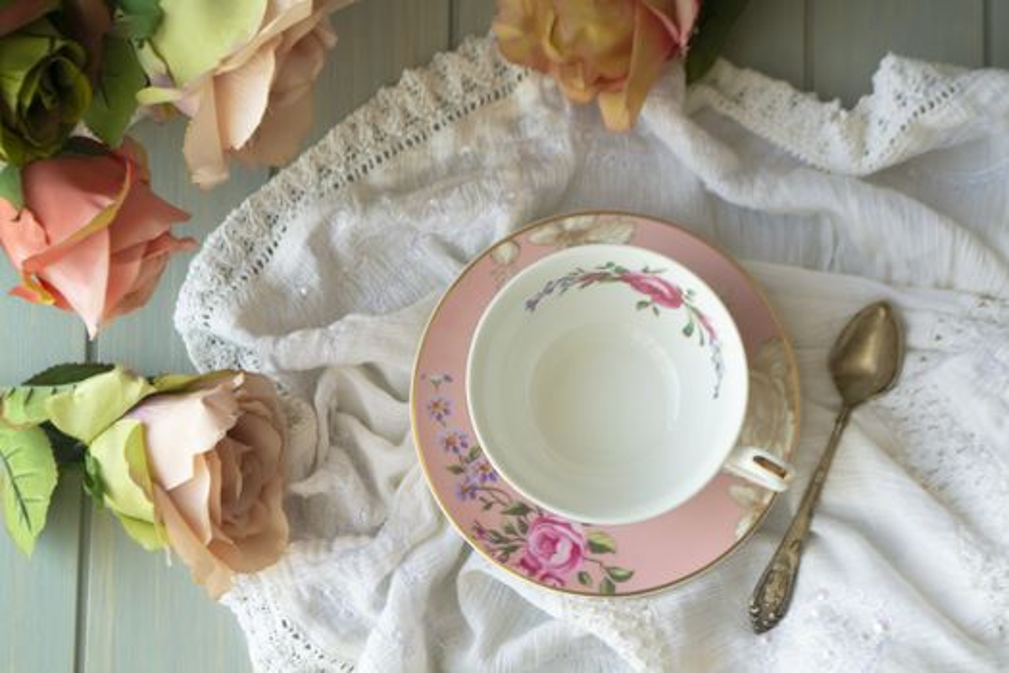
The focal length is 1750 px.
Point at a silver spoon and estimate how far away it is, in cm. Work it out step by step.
Location: (854, 383)
Opposite edges: (758, 629), (885, 302)
Size in pixels = √((885 - 758)² + (629 - 302)²) = 351 px
Actual size ≈ 13.1 cm
Depth = focal length · actual size / size in pixels = 1750 · 13.1 / 351 = 65.3 cm
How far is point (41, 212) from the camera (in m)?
0.535
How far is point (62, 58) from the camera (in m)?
0.517
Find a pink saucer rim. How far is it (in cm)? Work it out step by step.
Location: (700, 241)
Opposite edges: (408, 402), (800, 398)
Size in pixels = √((800 - 408)² + (402 - 398)²) = 392 px
Actual size ≈ 14.5 cm
Depth = focal length · actual size / size in pixels = 1750 · 14.5 / 392 = 64.7 cm
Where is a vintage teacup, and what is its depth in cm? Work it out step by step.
Location: (614, 387)
Opposite edges: (483, 318), (787, 483)
Size in pixels = √((787 - 483)² + (483 - 318)²) = 346 px
Actual size ≈ 12.9 cm
Depth = focal length · actual size / size in pixels = 1750 · 12.9 / 346 = 65.2 cm
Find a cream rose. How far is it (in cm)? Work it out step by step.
Location: (187, 464)
Opposite edges: (87, 381), (285, 547)
Size in pixels = √((285 - 87)² + (547 - 381)²) = 258 px
Actual size ≈ 8.9 cm
Depth = focal length · actual size / size in pixels = 1750 · 8.9 / 258 = 60.4 cm
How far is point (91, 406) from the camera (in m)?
0.605
